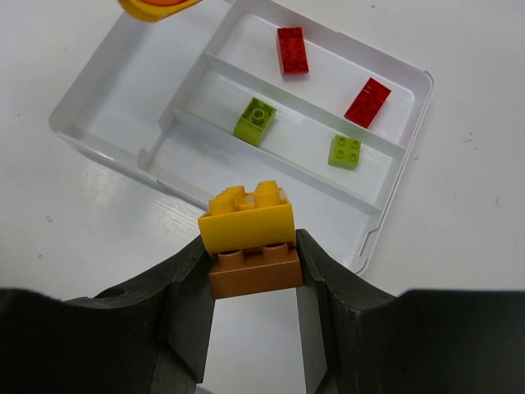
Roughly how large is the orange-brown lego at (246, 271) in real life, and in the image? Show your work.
Real size: about 3.1 cm
Edge pixels: (209, 277), (299, 263)
Apparent size = sqrt((299 - 209)^2 + (277 - 263)^2) = 91 px
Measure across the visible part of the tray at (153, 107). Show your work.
Real size: about 37.3 cm
Edge pixels: (100, 46), (400, 174)
Apparent size = sqrt((400 - 100)^2 + (174 - 46)^2) = 326 px
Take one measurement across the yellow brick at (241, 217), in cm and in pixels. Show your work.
Real size: about 3.2 cm
Edge pixels: (198, 222), (292, 212)
Apparent size = sqrt((292 - 198)^2 + (222 - 212)^2) = 95 px
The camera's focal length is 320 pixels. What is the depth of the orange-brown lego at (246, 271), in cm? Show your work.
Distance = focal length * real size / apparent size = 320 * 3.1 / 91 = 10.9 cm
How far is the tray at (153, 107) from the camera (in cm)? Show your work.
Distance = focal length * real size / apparent size = 320 * 37.3 / 326 = 36.6 cm
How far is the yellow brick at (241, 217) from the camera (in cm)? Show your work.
Distance = focal length * real size / apparent size = 320 * 3.2 / 95 = 10.8 cm
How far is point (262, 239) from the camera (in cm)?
11.2
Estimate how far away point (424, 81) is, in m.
0.397
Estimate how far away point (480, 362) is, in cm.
3.0
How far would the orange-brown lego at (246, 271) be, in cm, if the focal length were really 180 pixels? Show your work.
Distance = focal length * real size / apparent size = 180 * 3.1 / 91 = 6.1 cm
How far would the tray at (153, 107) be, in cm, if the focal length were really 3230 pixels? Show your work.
Distance = focal length * real size / apparent size = 3230 * 37.3 / 326 = 369.6 cm
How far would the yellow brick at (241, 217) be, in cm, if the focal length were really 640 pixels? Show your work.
Distance = focal length * real size / apparent size = 640 * 3.2 / 95 = 21.6 cm
